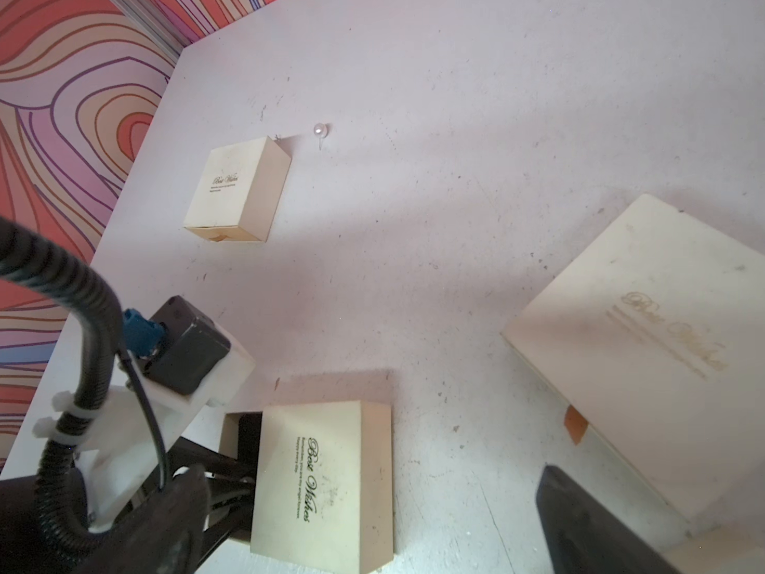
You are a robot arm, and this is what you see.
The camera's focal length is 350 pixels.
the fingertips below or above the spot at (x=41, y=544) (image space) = above
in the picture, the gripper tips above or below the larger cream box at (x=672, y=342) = below
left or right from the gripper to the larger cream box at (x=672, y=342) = right
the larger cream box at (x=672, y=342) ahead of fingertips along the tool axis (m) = 0.057
